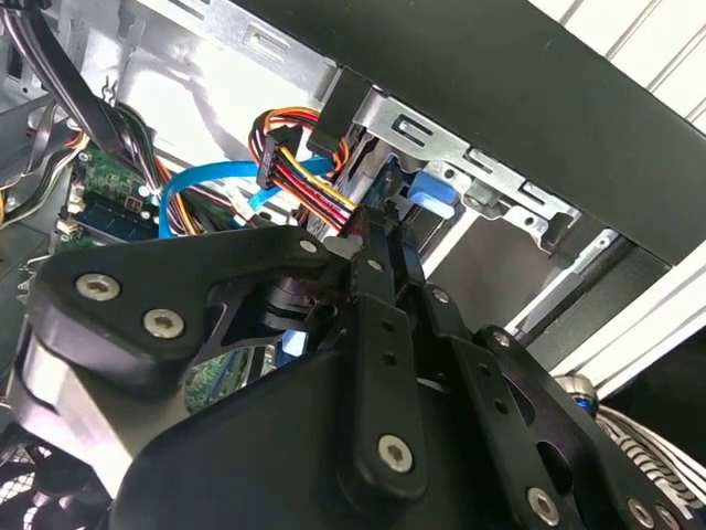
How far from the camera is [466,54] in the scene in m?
0.112

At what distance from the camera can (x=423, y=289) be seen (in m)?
0.126

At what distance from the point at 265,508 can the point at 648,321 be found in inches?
17.47

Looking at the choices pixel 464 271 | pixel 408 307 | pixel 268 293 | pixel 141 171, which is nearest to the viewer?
pixel 268 293

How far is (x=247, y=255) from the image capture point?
0.316 feet

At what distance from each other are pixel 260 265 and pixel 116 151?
0.539ft

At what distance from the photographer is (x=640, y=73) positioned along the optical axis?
0.932 ft

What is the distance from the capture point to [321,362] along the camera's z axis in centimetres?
8.3

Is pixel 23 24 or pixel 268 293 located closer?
pixel 268 293

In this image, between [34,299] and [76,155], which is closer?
[34,299]

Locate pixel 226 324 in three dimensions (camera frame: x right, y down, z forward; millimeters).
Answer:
(-27, 13, 96)

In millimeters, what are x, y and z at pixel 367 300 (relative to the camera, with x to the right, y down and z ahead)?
(4, 8, 95)

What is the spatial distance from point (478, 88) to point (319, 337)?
0.078 metres

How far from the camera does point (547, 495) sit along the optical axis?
0.068 metres

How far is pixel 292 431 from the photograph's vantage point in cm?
6.7

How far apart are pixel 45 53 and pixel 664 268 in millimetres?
230

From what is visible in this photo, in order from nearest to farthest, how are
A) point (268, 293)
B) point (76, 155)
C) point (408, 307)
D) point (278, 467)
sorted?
1. point (278, 467)
2. point (268, 293)
3. point (408, 307)
4. point (76, 155)

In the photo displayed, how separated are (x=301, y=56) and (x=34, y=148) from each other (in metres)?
0.181

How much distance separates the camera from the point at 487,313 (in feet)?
0.690

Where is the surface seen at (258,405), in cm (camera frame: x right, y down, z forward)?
(-1.4, 2.2, 6.9)

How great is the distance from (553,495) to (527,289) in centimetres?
12.1

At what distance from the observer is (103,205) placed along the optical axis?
0.304 meters

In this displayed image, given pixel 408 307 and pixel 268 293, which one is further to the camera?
pixel 408 307
